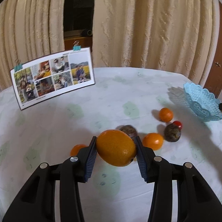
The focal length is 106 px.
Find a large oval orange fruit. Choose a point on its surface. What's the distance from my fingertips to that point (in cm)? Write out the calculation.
Where the fingertips would meet: at (115, 139), depth ≈ 13.1 cm
Large oval orange fruit: at (116, 147), depth ≈ 9.3 cm
Forward = object depth - fingertip depth = 9.3 - 13.1 = -3.8 cm
Right of the fingertips ≈ 0.1 cm
Down from the fingertips ≈ -0.2 cm
Distance = √(forward² + right² + down²) = √((-3.8)² + 0.1² + (-0.2)²) = 3.8 cm
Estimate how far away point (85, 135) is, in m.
0.216
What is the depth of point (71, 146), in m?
0.192
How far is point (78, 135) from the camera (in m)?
0.215
